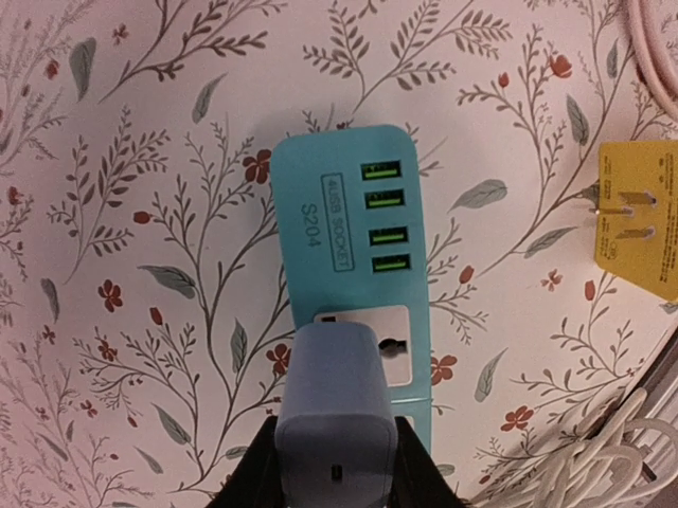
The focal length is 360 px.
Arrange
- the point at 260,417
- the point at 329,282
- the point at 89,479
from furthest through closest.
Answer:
the point at 89,479
the point at 260,417
the point at 329,282

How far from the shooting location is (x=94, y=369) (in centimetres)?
17.4

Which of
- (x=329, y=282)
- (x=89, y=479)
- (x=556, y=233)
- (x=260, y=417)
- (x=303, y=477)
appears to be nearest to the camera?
(x=303, y=477)

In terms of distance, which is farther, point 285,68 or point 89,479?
point 89,479

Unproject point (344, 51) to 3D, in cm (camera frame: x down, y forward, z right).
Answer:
(-8.1, 13.3, 0.3)

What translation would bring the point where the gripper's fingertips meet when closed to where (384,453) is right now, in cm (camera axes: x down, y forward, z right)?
(-0.7, -2.1, 1.0)

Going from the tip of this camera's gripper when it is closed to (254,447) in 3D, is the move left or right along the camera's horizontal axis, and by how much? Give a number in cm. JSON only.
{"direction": "left", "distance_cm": 2.0}

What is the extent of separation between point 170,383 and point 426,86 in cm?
19.2

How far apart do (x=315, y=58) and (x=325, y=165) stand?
2.18 inches

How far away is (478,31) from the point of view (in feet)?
0.42

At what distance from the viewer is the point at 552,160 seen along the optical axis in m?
0.14

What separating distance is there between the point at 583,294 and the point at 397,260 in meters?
0.11

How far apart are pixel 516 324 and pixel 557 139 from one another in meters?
0.09

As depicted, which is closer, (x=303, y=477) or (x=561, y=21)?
(x=303, y=477)

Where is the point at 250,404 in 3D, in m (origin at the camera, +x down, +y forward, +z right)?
(0.081, 0.171, -0.044)

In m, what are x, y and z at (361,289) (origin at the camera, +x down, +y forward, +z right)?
(0.014, 0.122, 0.009)

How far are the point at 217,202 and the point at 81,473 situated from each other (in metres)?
0.26

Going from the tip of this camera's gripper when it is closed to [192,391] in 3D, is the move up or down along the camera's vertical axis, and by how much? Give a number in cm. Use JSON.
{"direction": "down", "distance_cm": 2.3}

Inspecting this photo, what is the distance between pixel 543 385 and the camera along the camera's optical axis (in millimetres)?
162

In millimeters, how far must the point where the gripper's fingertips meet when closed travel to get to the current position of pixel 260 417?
96

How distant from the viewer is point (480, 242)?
0.15 meters

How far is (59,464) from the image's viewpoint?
202mm

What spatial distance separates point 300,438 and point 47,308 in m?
0.19

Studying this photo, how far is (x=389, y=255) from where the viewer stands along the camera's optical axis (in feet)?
0.39

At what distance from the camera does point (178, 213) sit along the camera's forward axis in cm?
15.1

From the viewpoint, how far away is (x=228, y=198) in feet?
0.49

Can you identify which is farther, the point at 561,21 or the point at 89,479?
the point at 89,479
